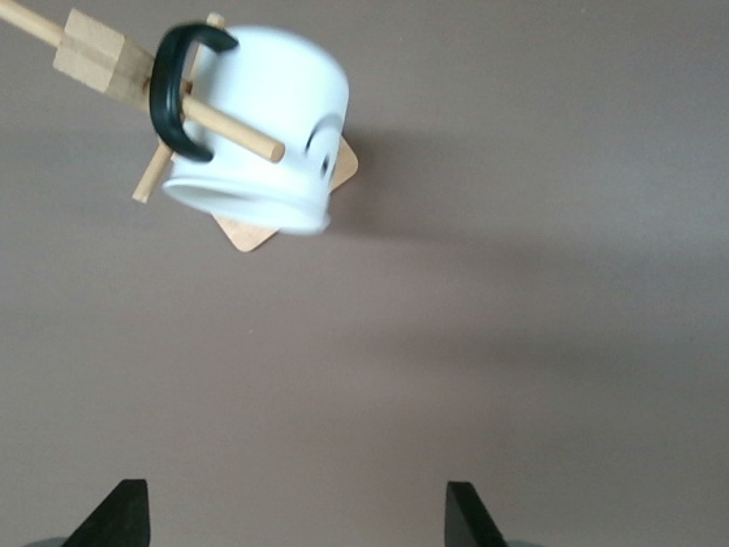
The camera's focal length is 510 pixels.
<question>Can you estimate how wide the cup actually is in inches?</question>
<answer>Approximately 4.0 inches.</answer>
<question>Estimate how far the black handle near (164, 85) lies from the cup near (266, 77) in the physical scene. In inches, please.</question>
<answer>Approximately 2.0 inches.</answer>
